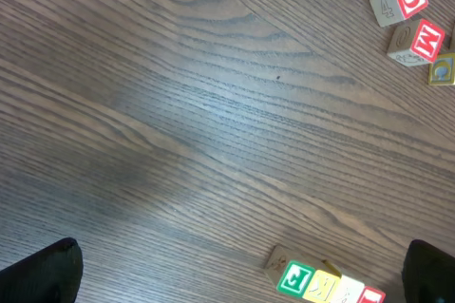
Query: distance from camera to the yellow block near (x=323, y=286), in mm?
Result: Approx. 281 mm.
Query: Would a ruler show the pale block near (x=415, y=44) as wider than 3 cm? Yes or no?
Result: Yes.
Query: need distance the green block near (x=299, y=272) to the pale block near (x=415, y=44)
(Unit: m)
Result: Approx. 0.227 m.
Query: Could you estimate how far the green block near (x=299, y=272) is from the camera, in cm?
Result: Approx. 27.1 cm.
